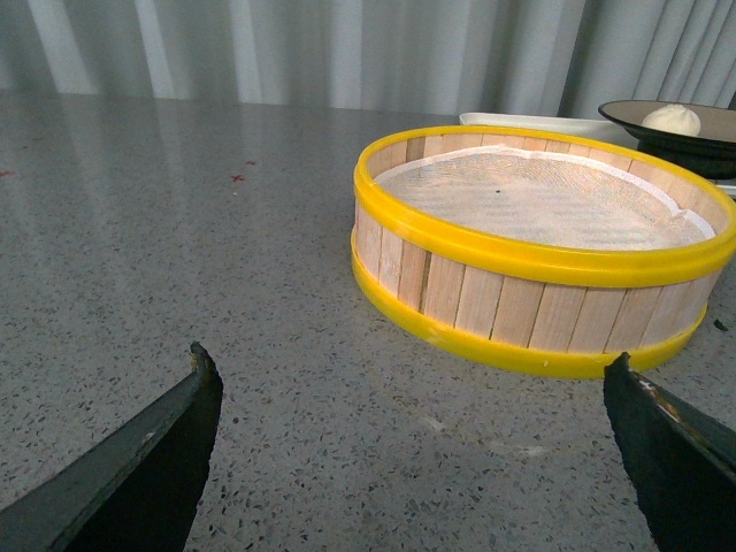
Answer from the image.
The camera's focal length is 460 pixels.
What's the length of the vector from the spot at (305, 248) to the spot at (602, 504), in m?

approximately 0.224 meters

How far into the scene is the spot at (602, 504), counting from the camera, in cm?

approximately 16.2 centimeters

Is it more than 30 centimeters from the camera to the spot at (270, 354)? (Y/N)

N

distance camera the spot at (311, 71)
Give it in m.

approximately 0.719 meters

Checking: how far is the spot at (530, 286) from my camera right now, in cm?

approximately 19.6 centimeters

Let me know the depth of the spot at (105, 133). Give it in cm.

approximately 54.7 centimeters

